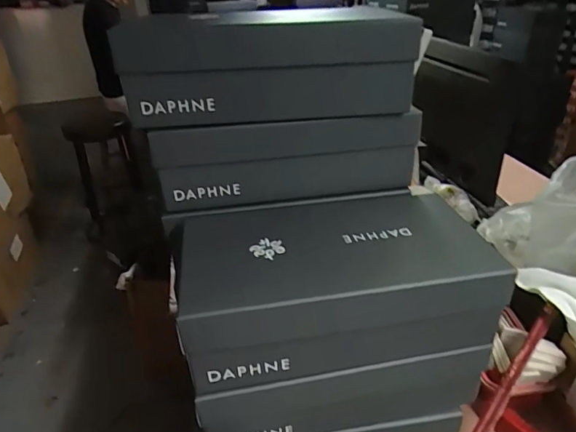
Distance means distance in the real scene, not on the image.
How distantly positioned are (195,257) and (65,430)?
1.10 m

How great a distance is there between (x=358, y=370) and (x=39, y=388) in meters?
1.40

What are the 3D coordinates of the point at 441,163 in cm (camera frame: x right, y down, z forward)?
(38.1, -13.1, 106.7)

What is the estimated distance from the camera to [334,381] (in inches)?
16.49

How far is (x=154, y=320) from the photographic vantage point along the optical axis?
1.72 m

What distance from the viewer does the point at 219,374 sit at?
1.265ft

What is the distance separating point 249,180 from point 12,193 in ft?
5.21

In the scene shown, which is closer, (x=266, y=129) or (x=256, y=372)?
(x=256, y=372)

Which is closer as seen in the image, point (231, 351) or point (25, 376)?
point (231, 351)

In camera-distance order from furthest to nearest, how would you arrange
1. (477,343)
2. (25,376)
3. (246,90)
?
(25,376)
(246,90)
(477,343)

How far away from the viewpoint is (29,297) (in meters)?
1.75

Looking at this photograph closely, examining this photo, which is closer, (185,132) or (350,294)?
(350,294)

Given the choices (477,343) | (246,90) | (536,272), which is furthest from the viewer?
(536,272)

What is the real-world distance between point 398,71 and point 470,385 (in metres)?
0.35

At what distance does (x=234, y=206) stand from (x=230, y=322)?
0.583 feet

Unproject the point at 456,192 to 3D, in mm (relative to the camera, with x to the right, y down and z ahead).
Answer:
(363, -51, 927)

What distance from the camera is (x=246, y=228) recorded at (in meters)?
0.52

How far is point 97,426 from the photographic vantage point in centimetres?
128.2

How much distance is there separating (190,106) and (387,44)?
0.21 m

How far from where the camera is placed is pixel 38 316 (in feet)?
5.55

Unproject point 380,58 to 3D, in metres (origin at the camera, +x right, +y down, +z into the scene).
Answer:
(0.099, -0.170, 0.467)

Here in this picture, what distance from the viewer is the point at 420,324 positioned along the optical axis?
1.297 feet

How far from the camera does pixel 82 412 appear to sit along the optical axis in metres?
1.34
